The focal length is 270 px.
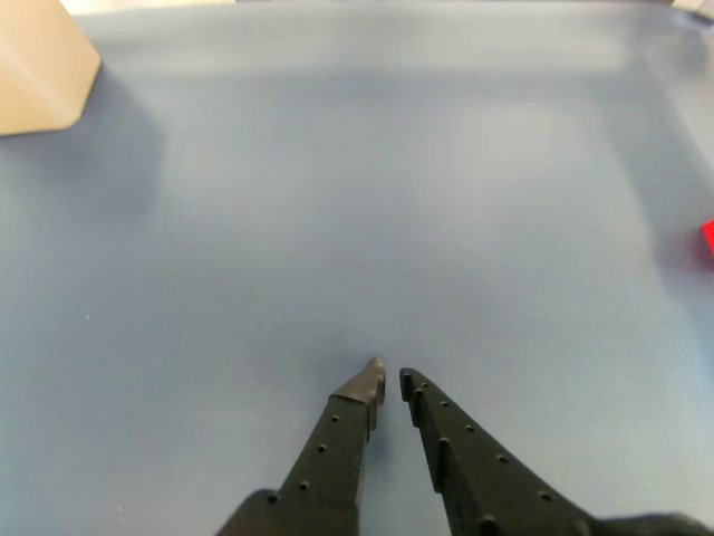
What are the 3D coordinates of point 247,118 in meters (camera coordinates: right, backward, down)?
(-0.060, -0.160, -0.087)

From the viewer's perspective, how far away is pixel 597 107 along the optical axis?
0.155 meters

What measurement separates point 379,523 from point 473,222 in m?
0.136

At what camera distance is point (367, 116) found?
15.8 centimetres

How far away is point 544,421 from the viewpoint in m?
0.115

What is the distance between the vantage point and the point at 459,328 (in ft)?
0.413

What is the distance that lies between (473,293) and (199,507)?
14.9cm

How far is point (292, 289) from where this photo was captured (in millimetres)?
133

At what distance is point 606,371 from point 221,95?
246 mm

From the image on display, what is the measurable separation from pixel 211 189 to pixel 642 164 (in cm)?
23.3

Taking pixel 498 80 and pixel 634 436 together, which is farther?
pixel 498 80

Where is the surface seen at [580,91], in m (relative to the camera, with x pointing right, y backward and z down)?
(0.135, -0.158, -0.103)

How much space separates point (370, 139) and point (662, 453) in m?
0.195

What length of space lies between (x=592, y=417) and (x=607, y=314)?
4.6 centimetres

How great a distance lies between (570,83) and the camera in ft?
0.523

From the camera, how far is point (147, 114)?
16.4 centimetres

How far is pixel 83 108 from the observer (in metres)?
0.168

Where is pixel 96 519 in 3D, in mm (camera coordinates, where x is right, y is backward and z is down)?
(-106, -111, 105)

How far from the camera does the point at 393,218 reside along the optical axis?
5.58 inches
